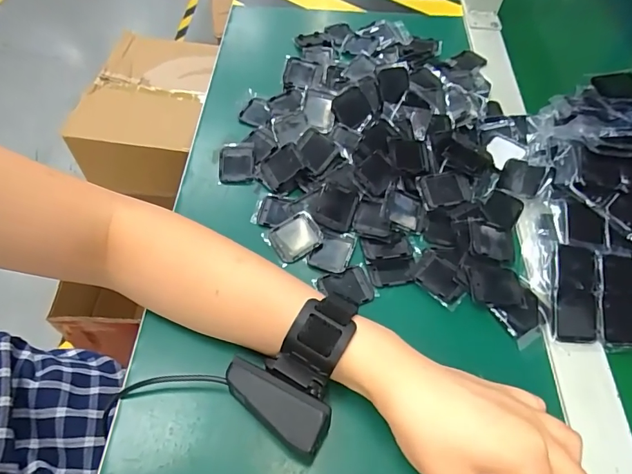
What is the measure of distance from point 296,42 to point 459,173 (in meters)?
0.264

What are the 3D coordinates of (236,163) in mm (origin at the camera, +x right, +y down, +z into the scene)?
(-76, -70, 404)

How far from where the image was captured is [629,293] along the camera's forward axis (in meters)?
0.329

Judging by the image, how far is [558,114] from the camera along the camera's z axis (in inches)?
16.48

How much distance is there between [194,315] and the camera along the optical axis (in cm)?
29.0

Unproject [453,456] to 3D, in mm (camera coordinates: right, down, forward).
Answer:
(74, 119, 236)

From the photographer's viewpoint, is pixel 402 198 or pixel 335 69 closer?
pixel 402 198

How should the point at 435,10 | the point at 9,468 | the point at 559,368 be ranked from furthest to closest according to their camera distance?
1. the point at 435,10
2. the point at 9,468
3. the point at 559,368

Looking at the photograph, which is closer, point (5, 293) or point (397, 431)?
point (397, 431)

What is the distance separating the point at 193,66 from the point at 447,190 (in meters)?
1.012

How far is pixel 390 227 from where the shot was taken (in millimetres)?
369

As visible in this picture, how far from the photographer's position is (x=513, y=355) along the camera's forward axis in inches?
12.48

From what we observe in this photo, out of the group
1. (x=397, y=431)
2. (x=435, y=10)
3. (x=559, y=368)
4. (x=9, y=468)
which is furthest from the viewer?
(x=435, y=10)

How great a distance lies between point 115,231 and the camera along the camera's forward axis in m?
0.277

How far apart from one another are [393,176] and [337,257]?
3.68 inches

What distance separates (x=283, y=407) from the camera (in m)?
0.255

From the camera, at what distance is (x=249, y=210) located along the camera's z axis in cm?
37.7

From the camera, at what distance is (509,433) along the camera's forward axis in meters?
0.230

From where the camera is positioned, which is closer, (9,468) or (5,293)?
(9,468)

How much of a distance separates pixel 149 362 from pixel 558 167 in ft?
1.206

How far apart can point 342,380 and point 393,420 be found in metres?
0.039

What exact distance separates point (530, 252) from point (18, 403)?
0.501m

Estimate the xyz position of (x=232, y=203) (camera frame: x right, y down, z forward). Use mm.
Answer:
(-76, -30, 385)
